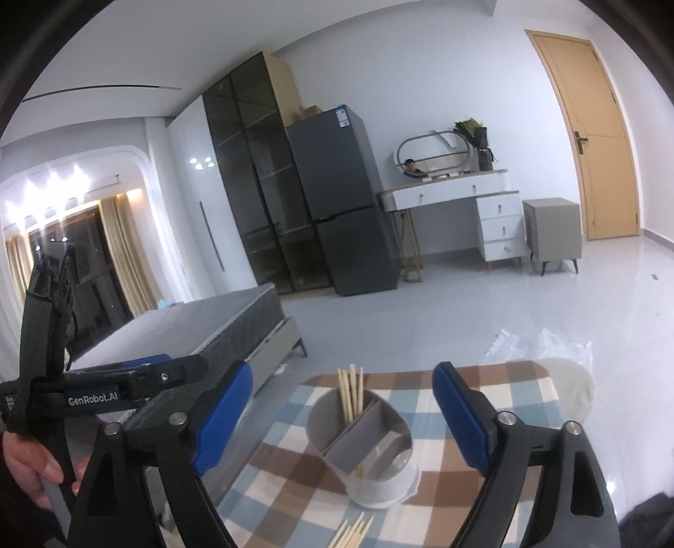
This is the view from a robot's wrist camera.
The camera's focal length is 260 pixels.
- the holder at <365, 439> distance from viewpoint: 29.9 centimeters
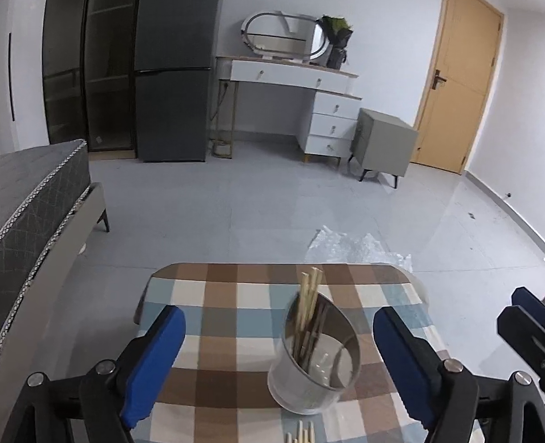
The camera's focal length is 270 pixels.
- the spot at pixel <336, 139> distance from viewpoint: 189.8 centimeters
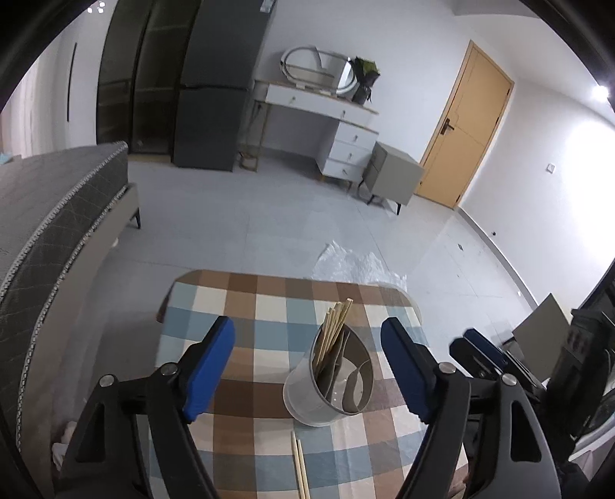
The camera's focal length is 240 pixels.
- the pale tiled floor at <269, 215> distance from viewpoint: 136.3 centimeters
